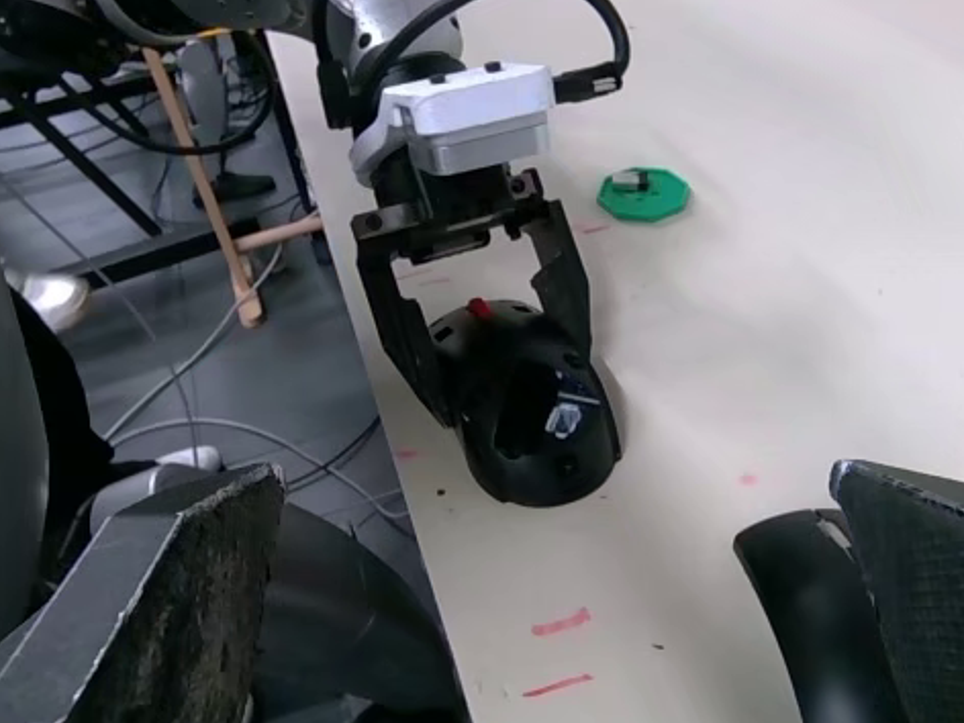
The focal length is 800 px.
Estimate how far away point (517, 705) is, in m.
0.25
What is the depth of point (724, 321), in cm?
34.7
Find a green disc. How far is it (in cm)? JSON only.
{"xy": [638, 193], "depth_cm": 41.3}
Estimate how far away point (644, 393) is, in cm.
32.5
